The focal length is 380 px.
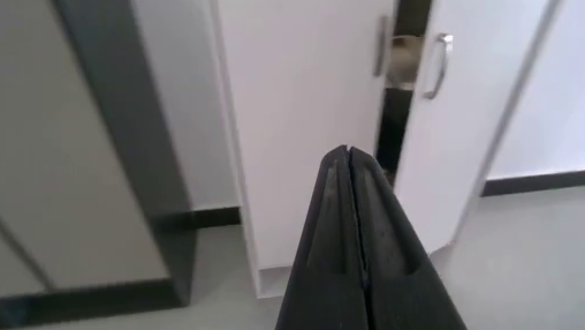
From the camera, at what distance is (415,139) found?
2.120 ft

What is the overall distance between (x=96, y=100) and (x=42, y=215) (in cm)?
27.8

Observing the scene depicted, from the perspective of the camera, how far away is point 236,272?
3.340 ft

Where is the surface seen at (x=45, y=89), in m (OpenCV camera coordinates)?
(-0.333, -0.102, 0.538)

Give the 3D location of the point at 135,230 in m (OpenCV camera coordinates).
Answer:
(-0.298, 0.124, 0.738)

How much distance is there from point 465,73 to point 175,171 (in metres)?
0.68

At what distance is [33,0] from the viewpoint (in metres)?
0.47

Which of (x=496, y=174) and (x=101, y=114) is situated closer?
(x=101, y=114)

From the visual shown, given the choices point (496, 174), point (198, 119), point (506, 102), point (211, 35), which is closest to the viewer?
point (211, 35)

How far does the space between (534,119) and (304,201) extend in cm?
77.6

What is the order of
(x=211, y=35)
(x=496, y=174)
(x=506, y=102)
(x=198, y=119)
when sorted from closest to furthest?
(x=211, y=35) → (x=506, y=102) → (x=198, y=119) → (x=496, y=174)

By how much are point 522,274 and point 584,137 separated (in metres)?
0.49

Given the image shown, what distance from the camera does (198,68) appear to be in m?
0.84

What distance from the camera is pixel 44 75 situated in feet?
1.72

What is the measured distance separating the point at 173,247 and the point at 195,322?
20.6 cm

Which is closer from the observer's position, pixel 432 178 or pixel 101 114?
pixel 101 114

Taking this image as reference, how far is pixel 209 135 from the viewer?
952 millimetres

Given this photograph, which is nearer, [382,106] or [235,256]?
[382,106]

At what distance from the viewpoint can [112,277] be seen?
83.0cm

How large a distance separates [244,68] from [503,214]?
963 millimetres

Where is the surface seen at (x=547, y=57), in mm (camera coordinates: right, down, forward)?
(636, -269, 914)

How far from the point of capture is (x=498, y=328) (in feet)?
2.92

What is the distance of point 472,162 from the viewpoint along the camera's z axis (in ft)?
2.37
